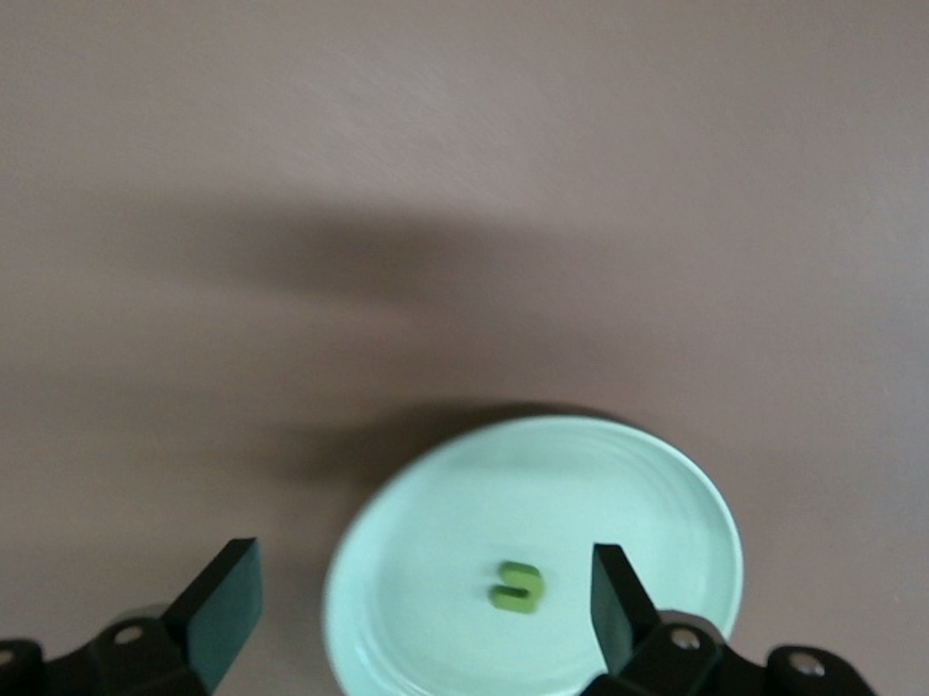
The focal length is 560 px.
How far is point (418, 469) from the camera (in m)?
0.23
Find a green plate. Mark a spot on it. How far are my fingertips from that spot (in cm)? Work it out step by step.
Where the fingertips would meet: pixel (431, 554), depth ≈ 16.4 cm
Green plate: pixel (527, 492), depth ≈ 26.6 cm
Ahead = object depth - fingertip depth = 26.6 - 16.4 = 10.2 cm
Right of the fingertips ≈ 3.9 cm
Down from the fingertips ≈ 0.7 cm
Distance = √(ahead² + right² + down²) = √(10.2² + 3.9² + 0.7²) = 10.9 cm
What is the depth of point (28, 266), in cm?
22.1
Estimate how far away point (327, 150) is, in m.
0.22
